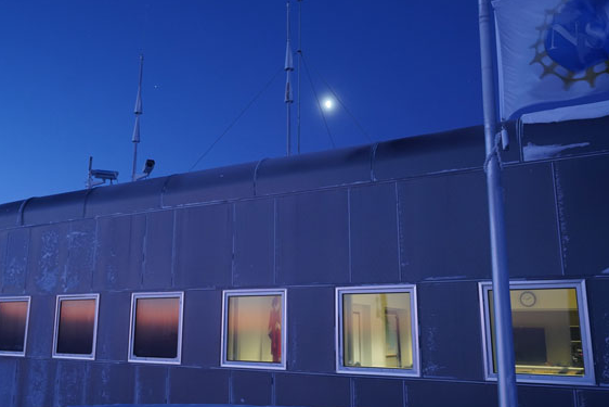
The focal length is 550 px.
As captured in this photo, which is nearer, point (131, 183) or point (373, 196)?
point (373, 196)

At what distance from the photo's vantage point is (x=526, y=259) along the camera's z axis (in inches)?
283

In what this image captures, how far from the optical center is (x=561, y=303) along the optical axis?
7.00 m

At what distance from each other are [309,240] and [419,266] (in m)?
1.81

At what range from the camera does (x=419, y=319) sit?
764cm

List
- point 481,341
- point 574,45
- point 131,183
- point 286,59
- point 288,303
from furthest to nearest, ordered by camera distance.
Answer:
1. point 286,59
2. point 131,183
3. point 288,303
4. point 481,341
5. point 574,45

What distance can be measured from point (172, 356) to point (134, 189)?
11.1 feet

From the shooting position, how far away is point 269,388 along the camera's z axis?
28.0 ft

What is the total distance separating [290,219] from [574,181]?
13.4 feet

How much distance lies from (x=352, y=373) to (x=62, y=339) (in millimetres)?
6259

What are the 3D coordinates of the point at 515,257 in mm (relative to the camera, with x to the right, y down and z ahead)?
(2690, 693, 7224)

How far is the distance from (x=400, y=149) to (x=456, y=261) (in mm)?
1872

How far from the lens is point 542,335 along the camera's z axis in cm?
702

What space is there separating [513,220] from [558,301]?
1.12 m

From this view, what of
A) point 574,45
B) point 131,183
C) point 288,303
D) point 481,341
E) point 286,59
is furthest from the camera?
point 286,59

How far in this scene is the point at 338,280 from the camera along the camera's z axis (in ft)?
27.3

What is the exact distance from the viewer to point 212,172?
10.1 metres

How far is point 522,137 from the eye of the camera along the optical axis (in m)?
7.48

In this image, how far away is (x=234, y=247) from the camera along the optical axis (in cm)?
932

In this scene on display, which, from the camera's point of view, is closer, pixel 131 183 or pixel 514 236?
pixel 514 236

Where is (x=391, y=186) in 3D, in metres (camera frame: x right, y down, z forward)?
(1.28, -0.26, 8.24)

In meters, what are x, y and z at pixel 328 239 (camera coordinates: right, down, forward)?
(0.37, 0.55, 8.57)

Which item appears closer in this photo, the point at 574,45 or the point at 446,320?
the point at 574,45
